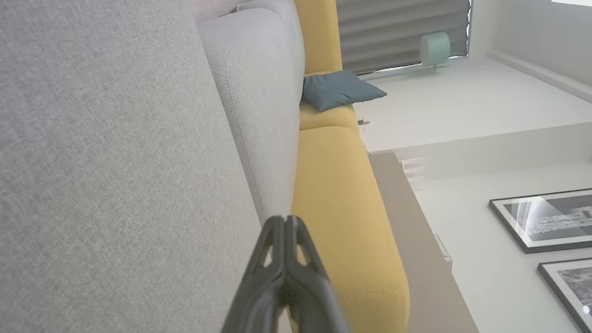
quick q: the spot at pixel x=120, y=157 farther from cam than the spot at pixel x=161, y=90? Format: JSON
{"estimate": false}
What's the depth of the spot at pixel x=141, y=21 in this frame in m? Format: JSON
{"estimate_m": 0.248}
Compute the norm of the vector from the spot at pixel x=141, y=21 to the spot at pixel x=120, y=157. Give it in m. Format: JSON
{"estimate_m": 0.121}
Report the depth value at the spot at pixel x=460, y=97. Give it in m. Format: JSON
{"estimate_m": 2.628}
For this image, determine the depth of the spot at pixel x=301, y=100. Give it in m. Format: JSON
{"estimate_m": 2.076}
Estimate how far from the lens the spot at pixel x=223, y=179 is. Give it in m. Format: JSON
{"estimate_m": 0.356}
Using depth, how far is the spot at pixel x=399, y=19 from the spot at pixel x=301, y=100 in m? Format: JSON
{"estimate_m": 2.079}
